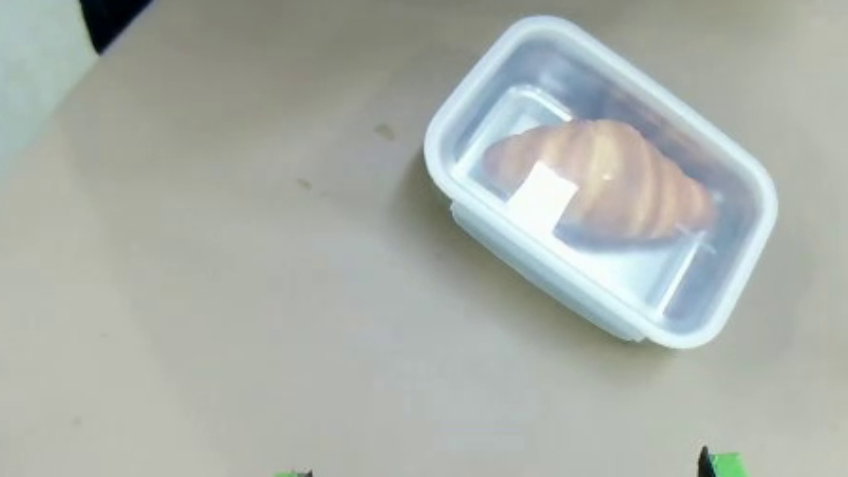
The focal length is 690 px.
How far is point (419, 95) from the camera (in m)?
0.419
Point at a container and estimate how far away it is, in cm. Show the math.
Location: (593, 182)
Endpoints: (462, 82), (739, 293)
Size in pixels = sqrt((739 - 462)^2 + (293 - 82)^2) = 348 px
Actual size: about 19.4 cm
Distance = focal length * actual size / size in pixels = 690 * 19.4 / 348 = 38.5 cm
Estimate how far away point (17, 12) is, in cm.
126.8
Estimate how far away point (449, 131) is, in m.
0.364
